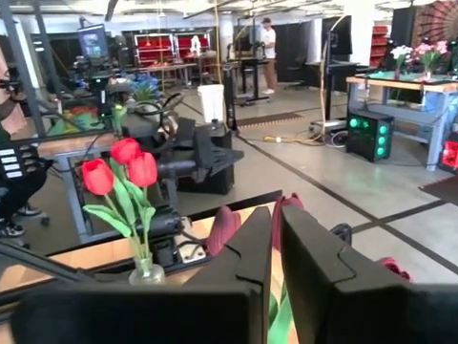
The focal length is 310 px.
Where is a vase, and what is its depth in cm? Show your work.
Location: (149, 272)
Edges: (134, 270), (163, 270)
Apparent size = 163 - 134 = 29 px
Real size ≈ 5.1 cm
Depth = focal length · real size / apparent size = 310 · 5.1 / 29 = 54.5 cm
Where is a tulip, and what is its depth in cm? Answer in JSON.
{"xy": [98, 176], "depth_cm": 36.6}
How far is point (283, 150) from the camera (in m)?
3.93
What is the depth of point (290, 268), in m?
0.09
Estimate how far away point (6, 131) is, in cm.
177.0
